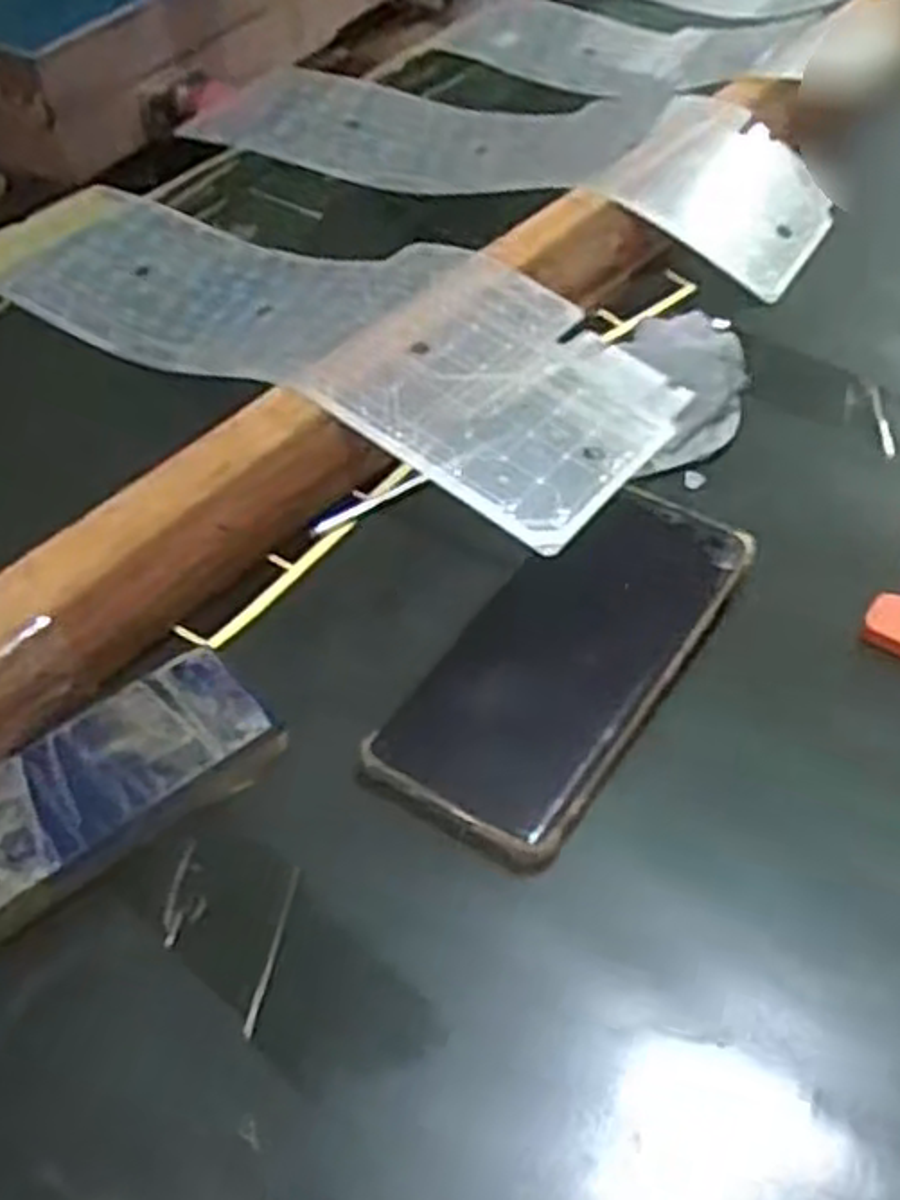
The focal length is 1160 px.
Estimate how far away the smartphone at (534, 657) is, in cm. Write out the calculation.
Edges: (666, 501), (441, 826)
Physical span parallel to the image plane ≈ 14.7 cm
Span in the image = √((666 - 441)² + (826 - 501)²) = 395 px
Distance from the camera = focal length × physical span / span in the image = 1160 × 14.7 / 395 = 43.2 cm
